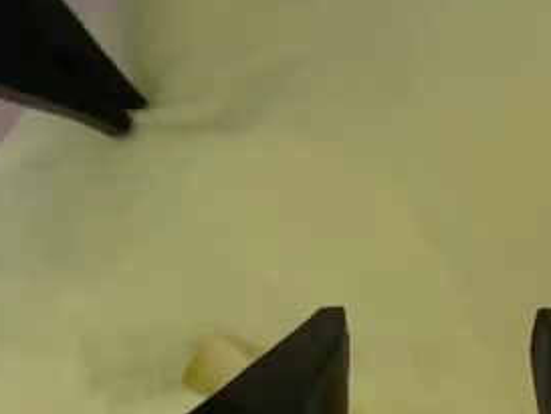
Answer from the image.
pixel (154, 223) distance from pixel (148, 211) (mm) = 5
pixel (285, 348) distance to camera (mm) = 87
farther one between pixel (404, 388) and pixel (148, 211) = pixel (148, 211)
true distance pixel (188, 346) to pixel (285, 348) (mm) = 142
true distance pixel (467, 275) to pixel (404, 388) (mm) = 38
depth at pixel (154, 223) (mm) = 234
